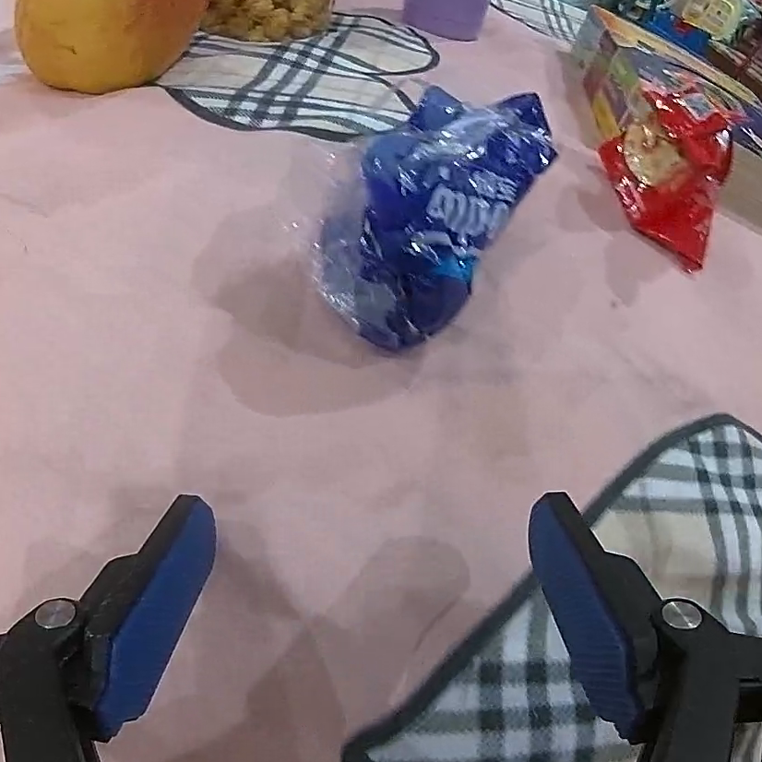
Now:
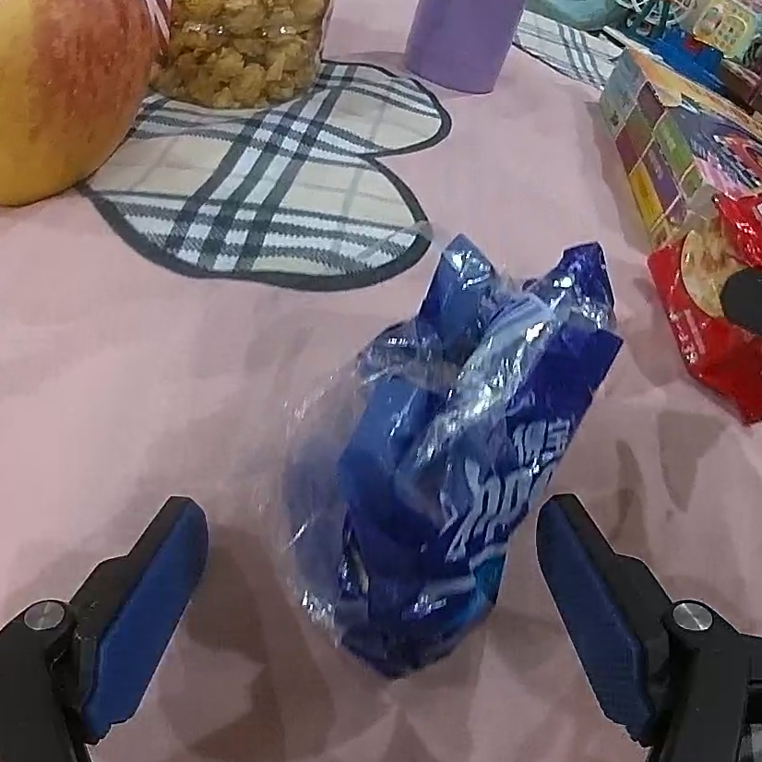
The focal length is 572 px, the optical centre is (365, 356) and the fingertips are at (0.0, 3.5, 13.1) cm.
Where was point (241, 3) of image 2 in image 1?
out of view
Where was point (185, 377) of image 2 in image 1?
[245, 180]
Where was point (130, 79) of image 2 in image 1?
[196, 1]
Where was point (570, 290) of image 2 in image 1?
[514, 116]
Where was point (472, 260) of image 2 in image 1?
[447, 100]
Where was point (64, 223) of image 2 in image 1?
[142, 100]
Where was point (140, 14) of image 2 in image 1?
out of view
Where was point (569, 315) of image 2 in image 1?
[512, 125]
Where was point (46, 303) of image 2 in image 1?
[136, 141]
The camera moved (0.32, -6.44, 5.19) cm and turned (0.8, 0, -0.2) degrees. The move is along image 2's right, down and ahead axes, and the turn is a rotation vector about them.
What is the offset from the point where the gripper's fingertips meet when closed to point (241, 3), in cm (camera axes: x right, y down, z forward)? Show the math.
Match in image 1: out of view, so can't triangulate
Estimated depth ≈ 20.7 cm
Right of the camera ≈ -5.3 cm
Down from the camera ≈ -15.2 cm
From the fingertips = (right, down, depth) - fingertips = (-5.3, -15.2, 20.7) - (0.0, 3.5, 13.1) = (-5.3, -18.7, 7.6) cm
Is that point where the fingertips would close? no
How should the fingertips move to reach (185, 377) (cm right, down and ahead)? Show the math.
Match in image 1: (245, 180)
Lens distortion: small
Without the rotation = (245, 180) rotated by (-0.8, 0, 0.2) degrees = (246, 188)
Disparity in y = 188 - 377 = -189 px
Pixels from centre = 188 - 356 = -168 px
Depth = (focal length · move down - pixels from centre · move ahead) / disparity = (572 · (-6.44) - (-168) · 5.19) / (-189) = (-3683.68 - (-871.92)) / (-189) = -2811.76 / (-189) = 14.9 cm
Right of the camera ≈ -4.9 cm
Down from the camera ≈ 0.6 cm
From the fingertips = (right, down, depth) - fingertips = (-4.9, 0.6, 14.9) - (0.0, 3.5, 13.1) = (-4.9, -2.9, 1.8) cm
Is that point where the fingertips would close? no
